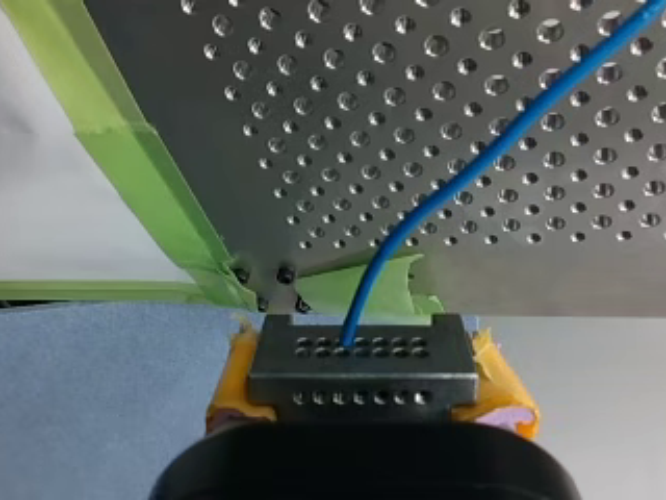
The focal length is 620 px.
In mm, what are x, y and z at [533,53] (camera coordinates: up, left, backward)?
(72, -74, -232)

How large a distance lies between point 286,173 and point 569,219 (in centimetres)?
13.8

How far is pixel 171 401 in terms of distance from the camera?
0.525 m

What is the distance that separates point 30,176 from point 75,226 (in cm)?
4.3

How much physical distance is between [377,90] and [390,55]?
1.7 centimetres

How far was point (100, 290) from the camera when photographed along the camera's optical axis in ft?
1.488

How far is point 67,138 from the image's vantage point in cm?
32.4

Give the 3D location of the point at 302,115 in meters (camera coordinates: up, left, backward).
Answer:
(0.059, 0.013, -0.277)

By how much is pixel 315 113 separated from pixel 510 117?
0.271 ft

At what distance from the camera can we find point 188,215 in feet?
1.161

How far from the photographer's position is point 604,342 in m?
0.378

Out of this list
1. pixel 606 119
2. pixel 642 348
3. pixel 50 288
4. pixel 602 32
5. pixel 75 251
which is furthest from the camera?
pixel 50 288

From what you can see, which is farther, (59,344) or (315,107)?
(59,344)

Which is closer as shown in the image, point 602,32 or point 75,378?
point 602,32

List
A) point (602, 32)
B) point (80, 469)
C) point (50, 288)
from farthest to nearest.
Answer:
point (80, 469)
point (50, 288)
point (602, 32)

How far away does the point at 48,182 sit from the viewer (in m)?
0.359

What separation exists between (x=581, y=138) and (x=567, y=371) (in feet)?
0.675

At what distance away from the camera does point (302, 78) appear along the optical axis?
10.32 inches

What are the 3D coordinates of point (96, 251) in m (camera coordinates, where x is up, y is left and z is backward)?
(-0.001, 0.151, -0.408)

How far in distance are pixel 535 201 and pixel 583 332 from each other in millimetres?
126

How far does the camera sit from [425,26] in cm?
23.3

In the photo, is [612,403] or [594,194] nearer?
[594,194]

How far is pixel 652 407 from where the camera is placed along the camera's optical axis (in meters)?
0.423
